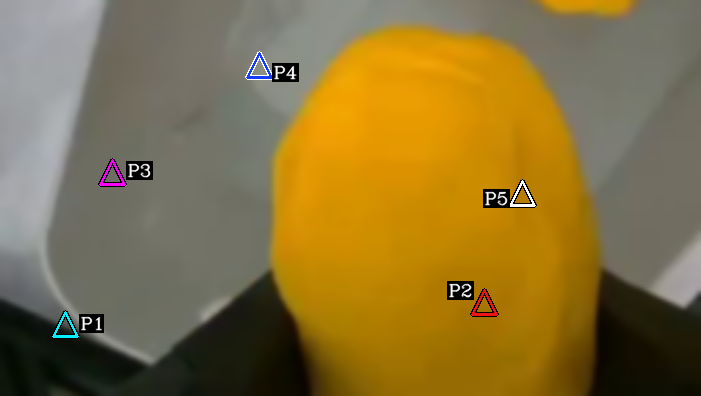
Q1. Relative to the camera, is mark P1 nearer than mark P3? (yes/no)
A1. No.

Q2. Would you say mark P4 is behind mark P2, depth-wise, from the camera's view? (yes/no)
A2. Yes.

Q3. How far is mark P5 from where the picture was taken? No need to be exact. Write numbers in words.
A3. Three inches.

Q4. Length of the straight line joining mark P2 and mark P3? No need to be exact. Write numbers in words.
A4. Seven inches.

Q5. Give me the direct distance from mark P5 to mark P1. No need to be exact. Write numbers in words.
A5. Ten inches.

